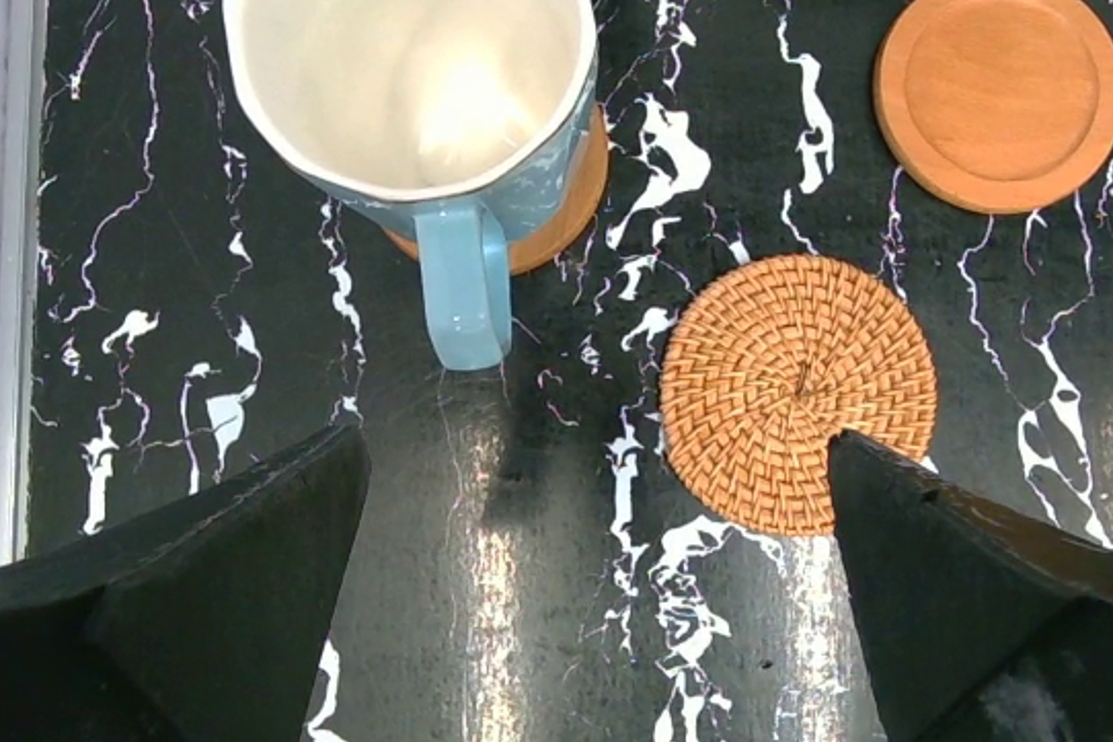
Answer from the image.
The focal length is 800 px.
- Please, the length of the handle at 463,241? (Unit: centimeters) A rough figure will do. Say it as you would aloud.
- Four centimetres.
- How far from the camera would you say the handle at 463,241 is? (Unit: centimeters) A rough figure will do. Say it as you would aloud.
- Eighteen centimetres.
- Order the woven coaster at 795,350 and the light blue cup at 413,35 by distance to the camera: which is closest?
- The light blue cup.
